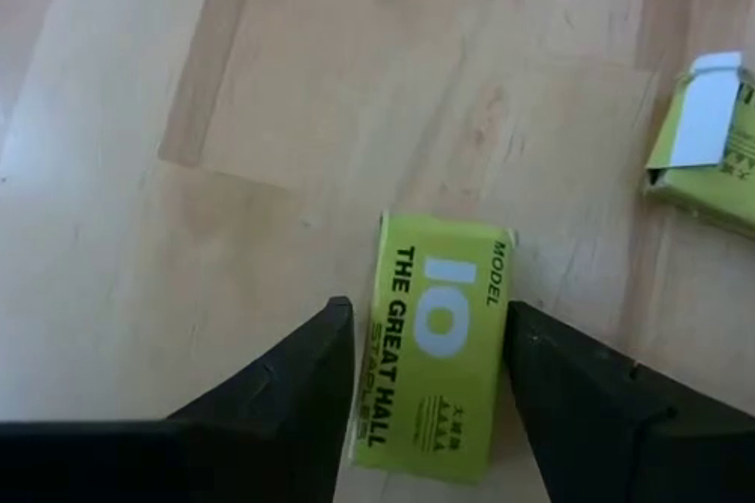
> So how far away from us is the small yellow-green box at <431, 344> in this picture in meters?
0.09m from the camera.
